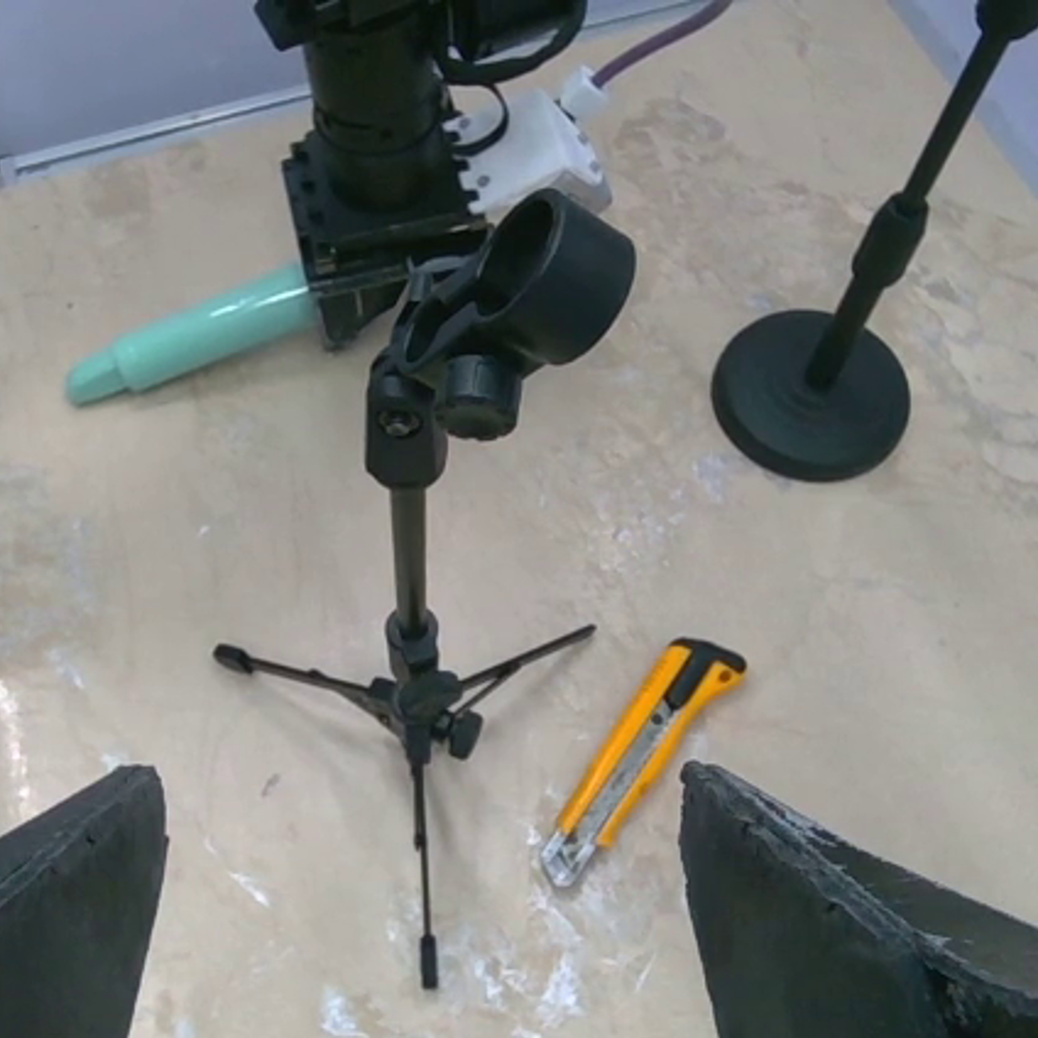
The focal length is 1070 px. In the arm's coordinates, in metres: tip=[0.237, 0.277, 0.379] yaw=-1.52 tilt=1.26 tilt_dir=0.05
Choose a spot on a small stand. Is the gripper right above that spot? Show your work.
Small stand: at (520, 312)
Where the gripper would land: (431, 1014)
Error right in the picture ~ 0.018 m
Error up in the picture ~ 0.097 m
Picture right, in the arm's axes = (cos(yaw), sin(yaw)) = (cos(-1.52), sin(-1.52)) = (0.051, -0.999)
Picture up, in the arm's axes = (-sin(yaw), cos(yaw)) = (0.999, 0.051)
Move = error right * picture right + error up * picture up = 0.018 * (0.051, -0.999) + 0.097 * (0.999, 0.051) = (0.098, -0.013) m
Target = tip + move = (0.237, 0.277) + (0.098, -0.013) = (0.335, 0.264) m
Distance to move = sqrt(0.098**2 + (-0.013)**2) = 0.099 m
Lined up (within 0.02 m)? 0.099 >= 0.02, so no
